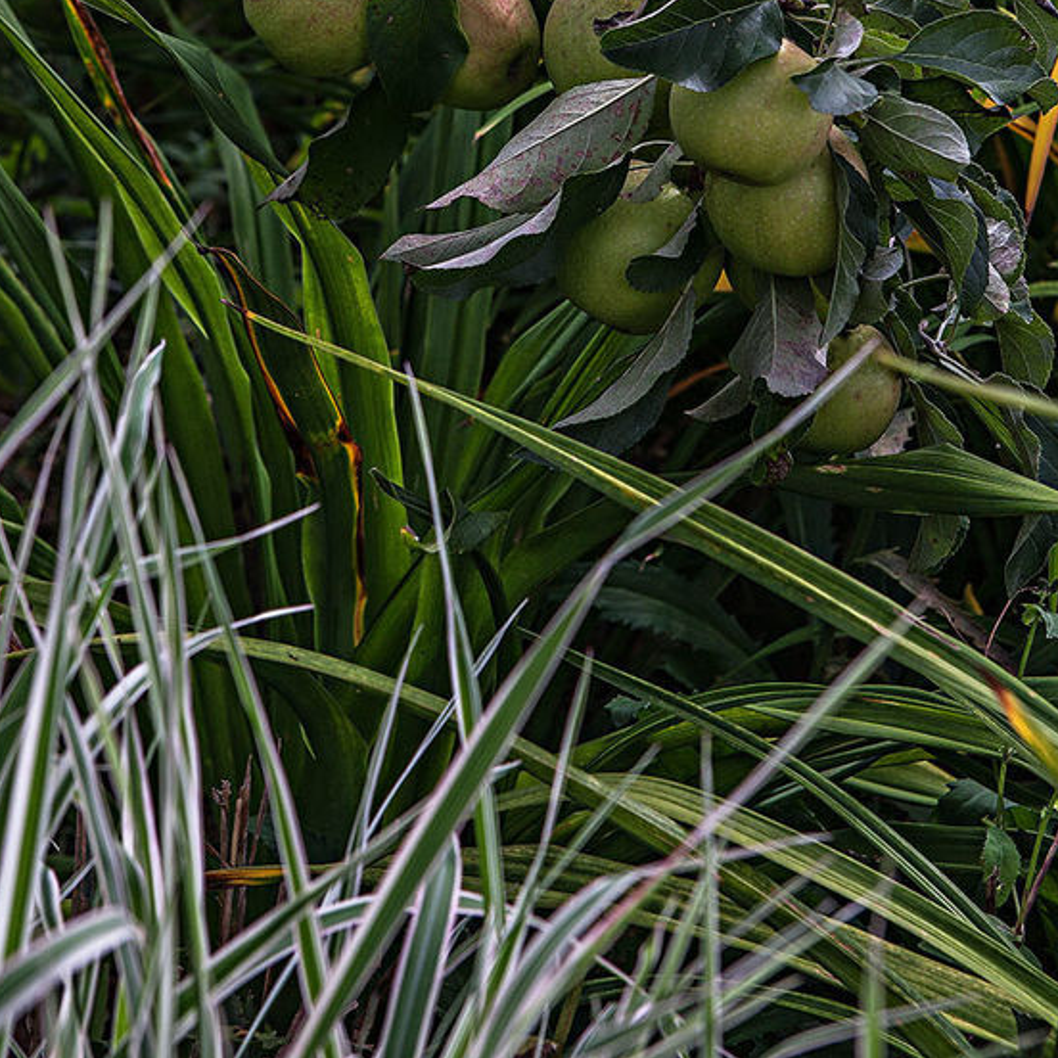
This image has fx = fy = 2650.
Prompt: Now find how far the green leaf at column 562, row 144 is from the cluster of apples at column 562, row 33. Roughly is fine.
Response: About 7 cm

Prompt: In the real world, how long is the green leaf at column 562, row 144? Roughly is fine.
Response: About 10 cm

